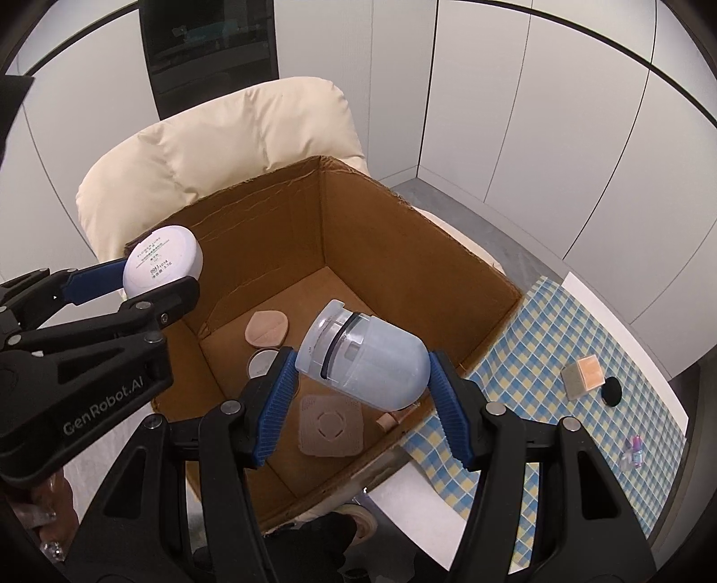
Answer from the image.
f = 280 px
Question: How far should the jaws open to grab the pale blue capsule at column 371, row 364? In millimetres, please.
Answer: From the image, the width of the pale blue capsule at column 371, row 364 is estimated at 35 millimetres.

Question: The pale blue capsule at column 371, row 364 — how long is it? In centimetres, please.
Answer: The longest side of the pale blue capsule at column 371, row 364 is approximately 5.5 centimetres.

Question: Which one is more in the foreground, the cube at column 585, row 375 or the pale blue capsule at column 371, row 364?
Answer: In the depth comparison of the cube at column 585, row 375 and the pale blue capsule at column 371, row 364, the closer one is the pale blue capsule.

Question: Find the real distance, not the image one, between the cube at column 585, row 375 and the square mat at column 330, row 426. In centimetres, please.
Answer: Measured in 3D, the distance from the cube at column 585, row 375 to the square mat at column 330, row 426 is 37.4 centimetres.

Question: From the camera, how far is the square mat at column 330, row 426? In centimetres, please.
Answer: The square mat at column 330, row 426 sits 32.6 centimetres from the camera.

